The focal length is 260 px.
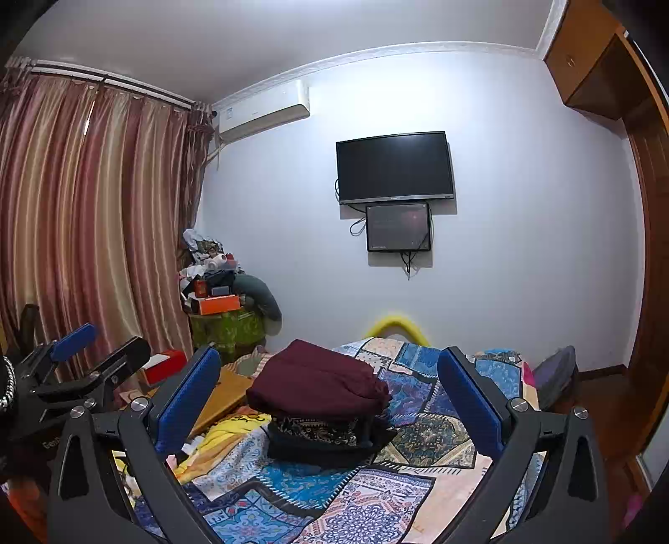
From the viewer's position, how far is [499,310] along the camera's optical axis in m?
1.40

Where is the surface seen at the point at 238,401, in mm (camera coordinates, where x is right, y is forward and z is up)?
(-332, 854, -466)

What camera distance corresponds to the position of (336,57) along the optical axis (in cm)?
146.1

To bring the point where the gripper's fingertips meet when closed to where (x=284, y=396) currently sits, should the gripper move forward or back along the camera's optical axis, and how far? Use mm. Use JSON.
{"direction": "forward", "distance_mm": 345}

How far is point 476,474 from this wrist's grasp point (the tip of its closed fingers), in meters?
0.49

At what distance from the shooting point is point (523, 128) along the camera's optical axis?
113.7cm

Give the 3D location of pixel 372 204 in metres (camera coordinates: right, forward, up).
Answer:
(0.292, 1.571, 0.465)

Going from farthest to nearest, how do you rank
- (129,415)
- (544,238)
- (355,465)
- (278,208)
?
(278,208) → (544,238) → (355,465) → (129,415)

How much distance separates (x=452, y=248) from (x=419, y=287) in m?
0.33

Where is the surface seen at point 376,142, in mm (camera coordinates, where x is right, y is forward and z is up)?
(324, 1491, 879)

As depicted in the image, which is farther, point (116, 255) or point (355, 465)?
point (116, 255)

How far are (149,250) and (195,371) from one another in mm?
1914

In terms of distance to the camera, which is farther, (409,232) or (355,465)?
(409,232)

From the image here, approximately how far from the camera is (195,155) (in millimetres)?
1847

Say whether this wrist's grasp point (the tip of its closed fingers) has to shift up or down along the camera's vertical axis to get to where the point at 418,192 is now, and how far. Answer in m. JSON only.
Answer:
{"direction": "up", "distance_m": 0.559}

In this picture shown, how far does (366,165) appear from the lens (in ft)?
5.04

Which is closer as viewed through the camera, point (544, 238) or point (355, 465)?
point (355, 465)

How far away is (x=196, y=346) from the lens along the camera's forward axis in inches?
69.43

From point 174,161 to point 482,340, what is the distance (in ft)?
8.81

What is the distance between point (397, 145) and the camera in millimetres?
1445

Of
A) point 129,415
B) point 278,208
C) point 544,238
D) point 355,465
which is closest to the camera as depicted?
point 129,415

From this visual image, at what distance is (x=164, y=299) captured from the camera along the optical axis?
5.369ft

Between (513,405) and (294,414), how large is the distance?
46.2 centimetres

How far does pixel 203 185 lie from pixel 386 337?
6.777 feet

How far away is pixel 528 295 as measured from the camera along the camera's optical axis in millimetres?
1304

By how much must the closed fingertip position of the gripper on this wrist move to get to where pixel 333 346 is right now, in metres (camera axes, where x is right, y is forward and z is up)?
(0.049, 1.732, -0.472)

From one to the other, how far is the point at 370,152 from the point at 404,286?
90.3 centimetres
